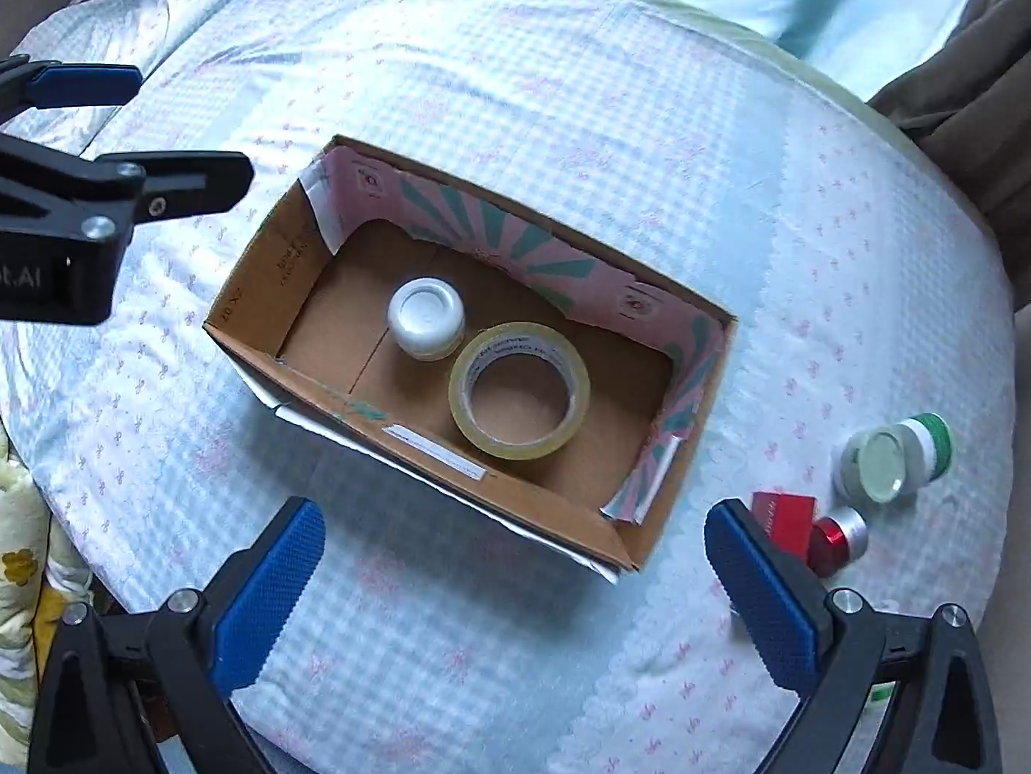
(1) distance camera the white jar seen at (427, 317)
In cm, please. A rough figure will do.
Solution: 31 cm.
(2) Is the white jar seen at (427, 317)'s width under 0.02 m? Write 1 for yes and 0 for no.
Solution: 0
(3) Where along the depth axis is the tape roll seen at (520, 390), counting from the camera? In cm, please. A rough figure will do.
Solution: 34 cm.
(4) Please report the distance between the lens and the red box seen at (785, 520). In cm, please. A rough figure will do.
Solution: 29 cm.
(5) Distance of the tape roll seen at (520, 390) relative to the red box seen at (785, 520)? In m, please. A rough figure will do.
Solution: 0.23 m.
